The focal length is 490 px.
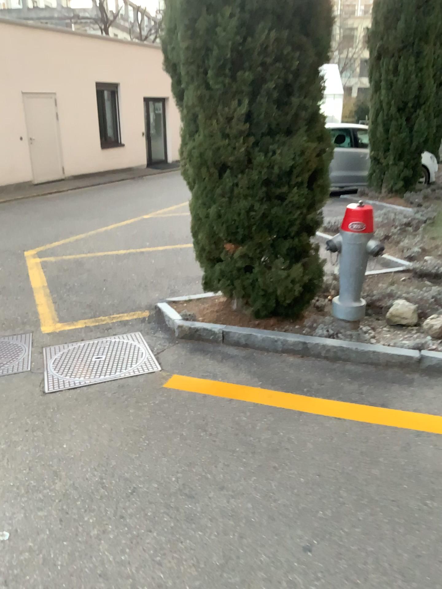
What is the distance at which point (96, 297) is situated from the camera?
14.6ft

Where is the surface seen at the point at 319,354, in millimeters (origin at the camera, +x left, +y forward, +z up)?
(-622, 3059, -413)

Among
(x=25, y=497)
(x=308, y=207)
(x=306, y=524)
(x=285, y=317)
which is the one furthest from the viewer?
(x=285, y=317)

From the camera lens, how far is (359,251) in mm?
3197

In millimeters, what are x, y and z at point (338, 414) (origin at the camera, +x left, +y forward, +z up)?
(-593, 2463, -632)

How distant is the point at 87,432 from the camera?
7.97 feet

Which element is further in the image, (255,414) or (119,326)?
(119,326)

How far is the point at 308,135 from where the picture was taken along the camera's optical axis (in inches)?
121

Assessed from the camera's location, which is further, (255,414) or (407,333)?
(407,333)

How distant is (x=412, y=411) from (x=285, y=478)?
81cm

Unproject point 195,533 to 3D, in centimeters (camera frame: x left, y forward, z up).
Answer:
(9, 181, -91)

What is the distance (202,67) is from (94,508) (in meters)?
2.39

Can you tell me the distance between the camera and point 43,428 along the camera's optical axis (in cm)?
248

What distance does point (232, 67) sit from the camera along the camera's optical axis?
2.84 metres

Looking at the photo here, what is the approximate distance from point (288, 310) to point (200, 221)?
89cm

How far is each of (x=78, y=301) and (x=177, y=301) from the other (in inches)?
38.6

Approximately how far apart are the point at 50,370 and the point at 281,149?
1.95m

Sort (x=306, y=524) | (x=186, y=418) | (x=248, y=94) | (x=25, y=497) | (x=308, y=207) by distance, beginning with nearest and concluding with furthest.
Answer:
(x=306, y=524), (x=25, y=497), (x=186, y=418), (x=248, y=94), (x=308, y=207)

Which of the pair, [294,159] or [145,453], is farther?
[294,159]

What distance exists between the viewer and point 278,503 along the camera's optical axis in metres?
1.93

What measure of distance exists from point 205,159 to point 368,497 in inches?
83.5

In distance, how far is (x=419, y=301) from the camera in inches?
142

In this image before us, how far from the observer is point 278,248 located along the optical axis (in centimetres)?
328
